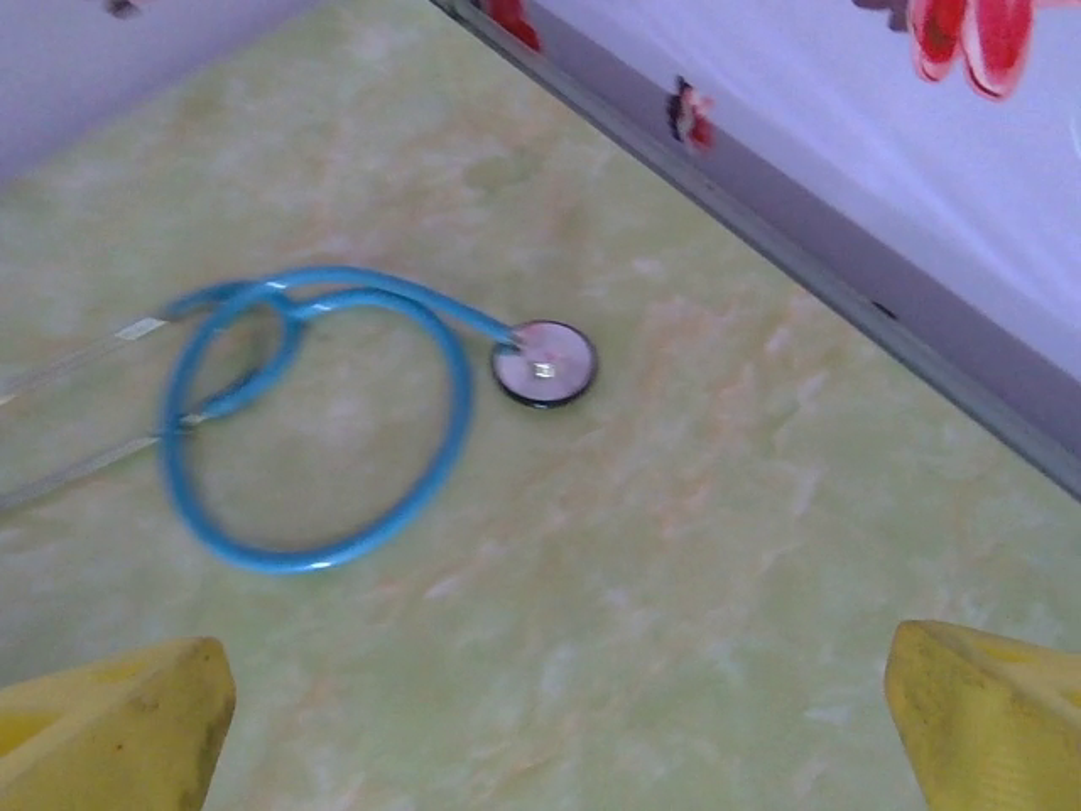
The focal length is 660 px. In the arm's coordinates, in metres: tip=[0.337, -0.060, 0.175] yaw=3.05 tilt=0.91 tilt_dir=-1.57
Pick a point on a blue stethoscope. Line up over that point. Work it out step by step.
Blue stethoscope: pixel (543, 359)
Going straight down, the gripper lands at: (614, 709)
Error right in the image ≈ -0.021 m
Error up in the image ≈ 0.141 m
Image right, in the arm's axes = (cos(yaw), sin(yaw)) = (cos(3.05), sin(3.05)) = (-0.996, 0.091)
Image up, in the arm's axes = (-sin(yaw), cos(yaw)) = (-0.091, -0.996)
Move = error right × image right + error up × image up = -0.021 × (-0.996, 0.091) + 0.141 × (-0.091, -0.996) = (0.008, -0.142) m
New position = tip + move = (0.337, -0.060) + (0.008, -0.142) = (0.345, -0.202) m
Distance to move = √(0.008² + (-0.142)²) = 0.142 m
Lined up before moving (within 0.02 m)? 0.142 ≥ 0.02, so no
